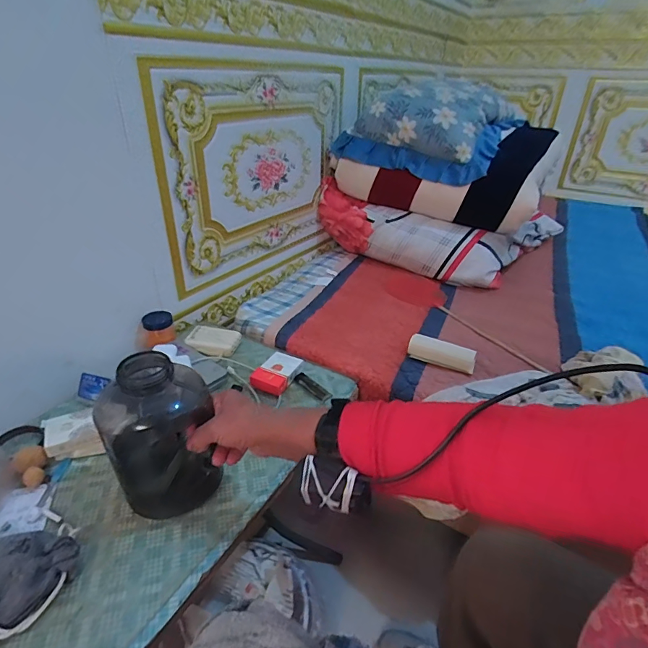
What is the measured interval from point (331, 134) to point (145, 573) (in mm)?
1119

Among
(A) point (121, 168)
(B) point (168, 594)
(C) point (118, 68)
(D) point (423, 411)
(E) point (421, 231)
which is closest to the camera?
(D) point (423, 411)

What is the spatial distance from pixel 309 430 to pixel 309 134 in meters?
0.916

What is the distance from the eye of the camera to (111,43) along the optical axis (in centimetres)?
62.8

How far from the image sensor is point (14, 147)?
63.8 cm

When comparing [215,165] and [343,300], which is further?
[343,300]

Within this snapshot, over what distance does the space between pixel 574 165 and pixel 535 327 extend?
51.71 inches

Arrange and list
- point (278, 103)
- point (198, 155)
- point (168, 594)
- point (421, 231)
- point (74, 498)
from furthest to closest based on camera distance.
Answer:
point (421, 231) > point (278, 103) > point (198, 155) > point (74, 498) > point (168, 594)

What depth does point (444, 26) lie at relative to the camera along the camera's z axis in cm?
169.7

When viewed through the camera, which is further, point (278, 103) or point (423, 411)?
point (278, 103)

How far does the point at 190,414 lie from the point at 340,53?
110.9cm

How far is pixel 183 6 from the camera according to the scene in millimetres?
709

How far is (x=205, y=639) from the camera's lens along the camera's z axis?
36.1 centimetres

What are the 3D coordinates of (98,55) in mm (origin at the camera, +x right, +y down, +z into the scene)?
(-333, -397, 618)

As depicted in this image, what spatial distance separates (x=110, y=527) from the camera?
50.9 cm

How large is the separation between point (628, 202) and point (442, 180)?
124.2 cm

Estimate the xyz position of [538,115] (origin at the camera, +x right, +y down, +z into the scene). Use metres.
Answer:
(0.926, -0.901, 1.803)

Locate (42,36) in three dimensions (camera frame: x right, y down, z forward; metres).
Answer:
(-0.391, -0.399, 0.579)

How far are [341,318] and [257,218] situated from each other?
0.330 metres

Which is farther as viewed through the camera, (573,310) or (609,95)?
(609,95)

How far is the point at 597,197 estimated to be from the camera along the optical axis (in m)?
1.847

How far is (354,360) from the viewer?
0.800 metres

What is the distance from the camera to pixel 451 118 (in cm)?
104.8
